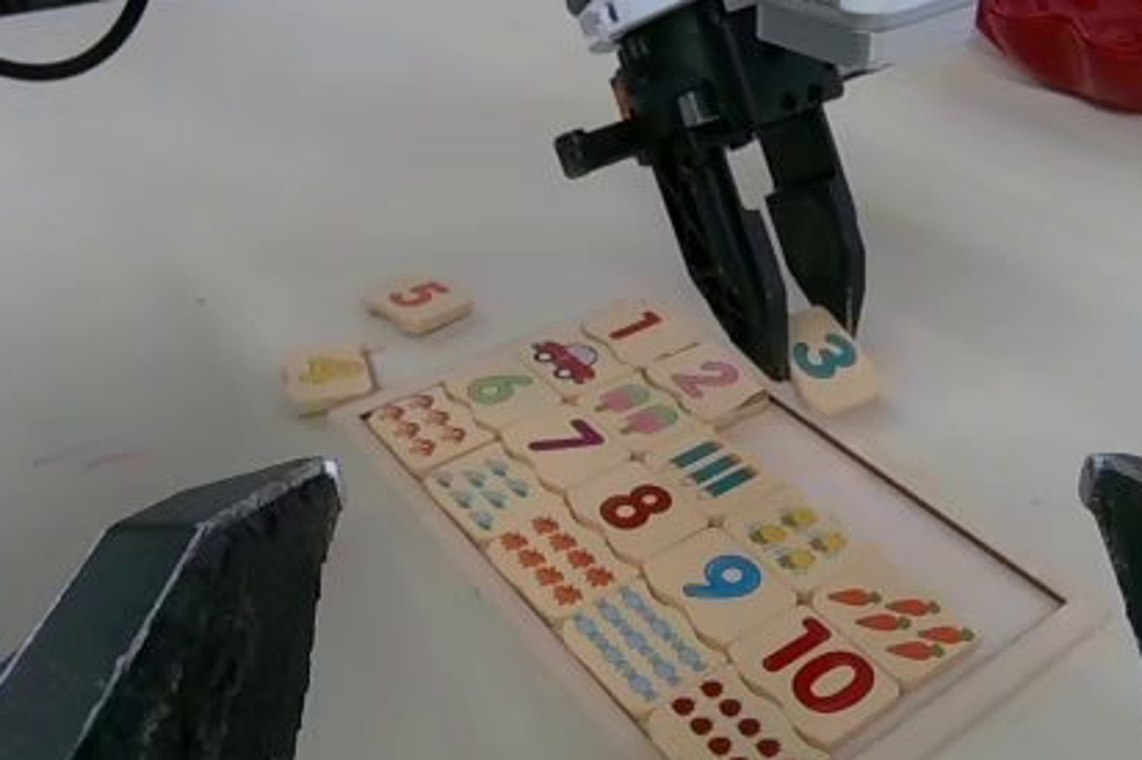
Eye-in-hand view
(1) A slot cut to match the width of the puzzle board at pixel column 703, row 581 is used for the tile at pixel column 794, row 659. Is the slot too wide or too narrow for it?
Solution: Too wide.
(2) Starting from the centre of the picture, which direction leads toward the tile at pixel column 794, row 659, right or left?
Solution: Right.
